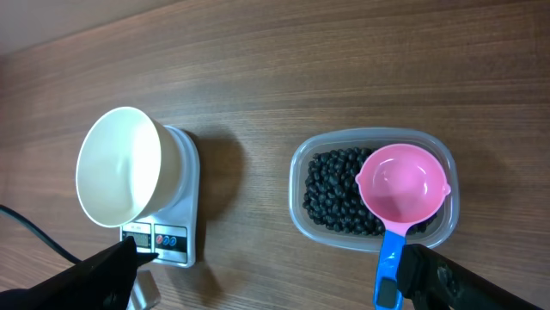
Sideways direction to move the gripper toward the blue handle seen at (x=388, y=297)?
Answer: right
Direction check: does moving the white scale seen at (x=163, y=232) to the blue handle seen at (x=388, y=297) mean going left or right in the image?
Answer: right
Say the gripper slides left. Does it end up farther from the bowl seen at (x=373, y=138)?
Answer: yes
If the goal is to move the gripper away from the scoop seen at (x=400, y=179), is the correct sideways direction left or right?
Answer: left
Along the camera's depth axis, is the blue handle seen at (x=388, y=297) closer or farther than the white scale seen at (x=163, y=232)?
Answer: closer
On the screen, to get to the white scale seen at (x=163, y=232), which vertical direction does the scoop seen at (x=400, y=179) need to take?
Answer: down
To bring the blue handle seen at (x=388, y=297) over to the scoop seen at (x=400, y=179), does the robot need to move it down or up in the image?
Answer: up
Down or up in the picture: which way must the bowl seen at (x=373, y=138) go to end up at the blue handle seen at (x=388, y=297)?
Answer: down
